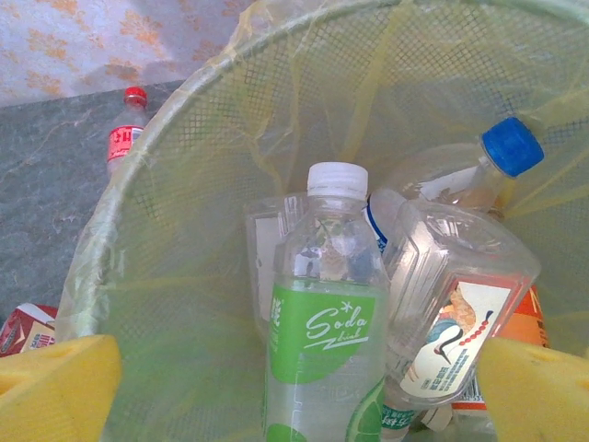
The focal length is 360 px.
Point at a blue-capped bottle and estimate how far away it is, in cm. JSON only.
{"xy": [465, 175], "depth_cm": 19.7}
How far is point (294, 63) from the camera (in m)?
0.178
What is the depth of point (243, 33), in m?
0.166
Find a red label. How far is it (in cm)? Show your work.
Pixel: (121, 138)
Endpoints: (107, 160), (130, 125)
Size in pixels = √((130 - 107)² + (160 - 125)²) = 42 px
Real size ≈ 5.4 cm
Depth = focal length × real size / size in pixels = 360 × 5.4 / 42 = 46.3 cm
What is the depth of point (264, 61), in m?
0.172
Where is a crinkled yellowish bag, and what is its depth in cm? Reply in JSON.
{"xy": [366, 83], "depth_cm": 20.0}
